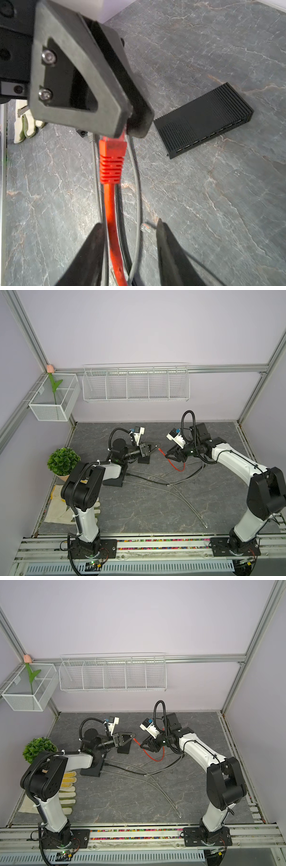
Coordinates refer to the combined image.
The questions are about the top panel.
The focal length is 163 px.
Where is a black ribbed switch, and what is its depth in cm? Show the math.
Position in the image: (204, 120)
Opposite edges: (194, 99), (213, 138)
Size in pixels = √((213 − 194)² + (138 − 99)²) = 43 px
Actual size ≈ 7.1 cm
Distance = focal length × actual size / size in pixels = 163 × 7.1 / 43 = 26.9 cm
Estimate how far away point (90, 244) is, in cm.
7.7
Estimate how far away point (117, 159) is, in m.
0.087
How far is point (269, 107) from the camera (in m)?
0.264
